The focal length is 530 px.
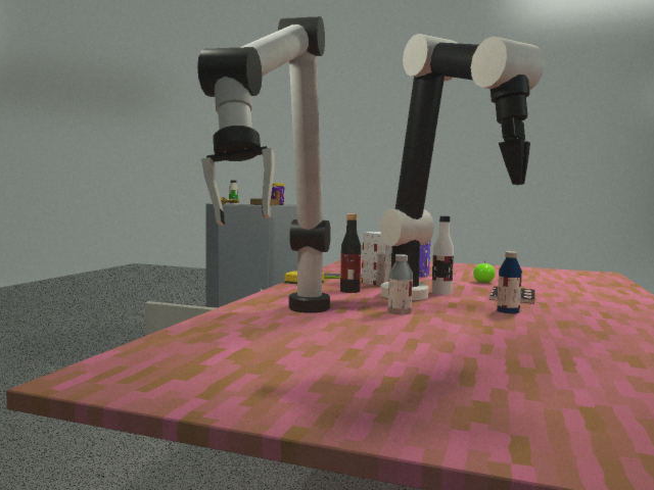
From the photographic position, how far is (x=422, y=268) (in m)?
1.883

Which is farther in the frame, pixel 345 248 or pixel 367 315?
pixel 345 248

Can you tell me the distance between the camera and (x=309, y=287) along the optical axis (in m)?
1.289

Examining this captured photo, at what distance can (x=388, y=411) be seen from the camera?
70.2 cm

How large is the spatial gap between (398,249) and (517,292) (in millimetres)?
333

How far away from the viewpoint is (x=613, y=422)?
686 millimetres

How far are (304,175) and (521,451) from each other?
2.597ft

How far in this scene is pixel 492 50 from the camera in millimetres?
1099

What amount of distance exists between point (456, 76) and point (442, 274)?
1.866ft

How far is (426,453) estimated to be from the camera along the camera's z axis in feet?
1.937

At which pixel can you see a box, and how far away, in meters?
(375, 259), 1.683 meters

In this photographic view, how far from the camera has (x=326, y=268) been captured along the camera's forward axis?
6.678 feet

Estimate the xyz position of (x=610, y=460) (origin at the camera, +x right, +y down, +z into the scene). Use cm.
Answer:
(31.5, 24.0, 58.4)

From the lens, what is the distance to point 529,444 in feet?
2.028

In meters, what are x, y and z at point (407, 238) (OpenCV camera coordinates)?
(0.219, -0.018, 1.437)

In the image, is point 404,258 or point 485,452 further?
point 404,258

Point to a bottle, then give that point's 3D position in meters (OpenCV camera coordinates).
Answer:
(509, 285), at (0.455, 0.101, 1.312)

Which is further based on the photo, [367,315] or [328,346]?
[367,315]

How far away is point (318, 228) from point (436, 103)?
1.514 feet
